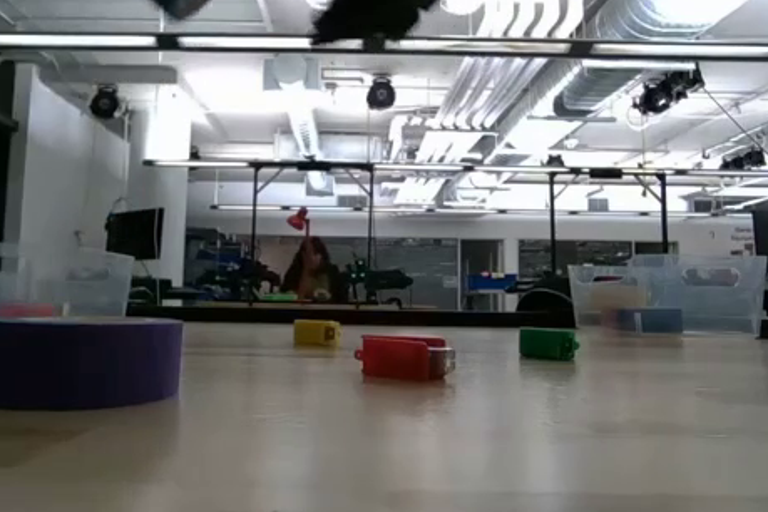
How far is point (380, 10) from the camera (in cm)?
36.2
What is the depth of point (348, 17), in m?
0.365
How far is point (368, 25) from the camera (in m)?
0.413
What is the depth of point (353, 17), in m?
0.365
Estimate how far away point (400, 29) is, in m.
0.422
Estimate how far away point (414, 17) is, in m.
0.452
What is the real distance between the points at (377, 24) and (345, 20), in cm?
5.8
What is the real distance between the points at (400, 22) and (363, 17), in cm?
6.6
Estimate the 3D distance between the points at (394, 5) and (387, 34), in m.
0.062
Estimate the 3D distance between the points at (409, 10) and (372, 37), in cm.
6.1
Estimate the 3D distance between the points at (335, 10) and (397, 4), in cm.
4.1
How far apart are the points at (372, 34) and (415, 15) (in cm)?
6.3
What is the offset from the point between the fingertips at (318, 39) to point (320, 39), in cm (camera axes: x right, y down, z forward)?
0.0, -0.6, 1.6
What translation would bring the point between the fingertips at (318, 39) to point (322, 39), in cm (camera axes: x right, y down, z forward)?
0.2, -0.6, 1.6
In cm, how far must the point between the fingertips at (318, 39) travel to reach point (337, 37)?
2.4
